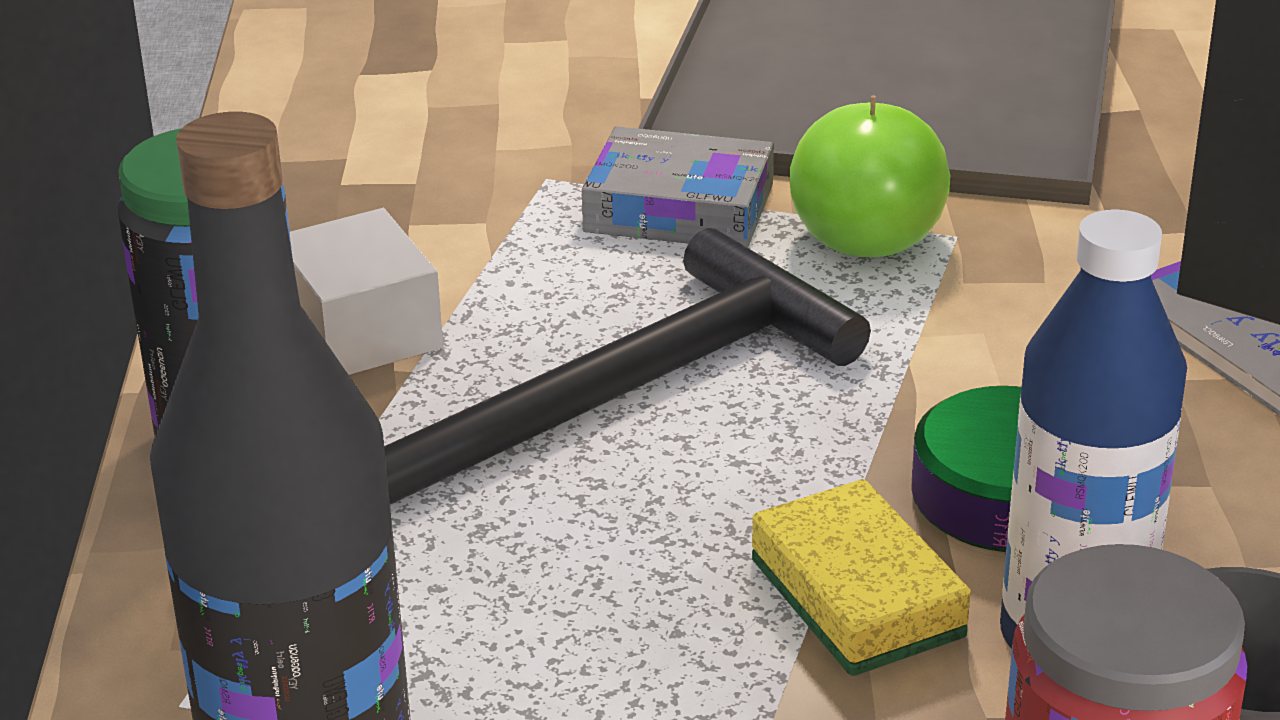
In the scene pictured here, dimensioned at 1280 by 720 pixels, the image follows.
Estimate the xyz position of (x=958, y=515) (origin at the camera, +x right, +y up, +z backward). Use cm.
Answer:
(13.7, -6.7, -99.7)

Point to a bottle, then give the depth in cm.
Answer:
(1095,411), 86.2 cm

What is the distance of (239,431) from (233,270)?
5.3 cm

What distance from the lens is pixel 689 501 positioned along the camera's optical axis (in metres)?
1.035

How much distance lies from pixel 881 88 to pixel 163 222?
20.73 inches

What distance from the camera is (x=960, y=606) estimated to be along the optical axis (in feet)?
3.092

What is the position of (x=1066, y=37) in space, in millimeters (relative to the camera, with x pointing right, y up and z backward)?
(261, 197, -1412)

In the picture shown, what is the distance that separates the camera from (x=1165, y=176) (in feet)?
4.178

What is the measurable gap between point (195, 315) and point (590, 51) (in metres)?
0.480

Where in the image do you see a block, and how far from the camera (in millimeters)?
(367, 290), 1103 millimeters

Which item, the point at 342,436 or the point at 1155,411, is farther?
the point at 1155,411

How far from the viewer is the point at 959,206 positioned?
4.100 feet

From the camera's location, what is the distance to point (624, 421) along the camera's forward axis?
108.7cm

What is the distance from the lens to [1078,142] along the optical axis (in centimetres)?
130.1

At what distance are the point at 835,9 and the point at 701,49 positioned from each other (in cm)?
10.1

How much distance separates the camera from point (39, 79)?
1.969 meters

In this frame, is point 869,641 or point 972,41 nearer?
point 869,641

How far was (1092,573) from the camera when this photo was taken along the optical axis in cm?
76.3
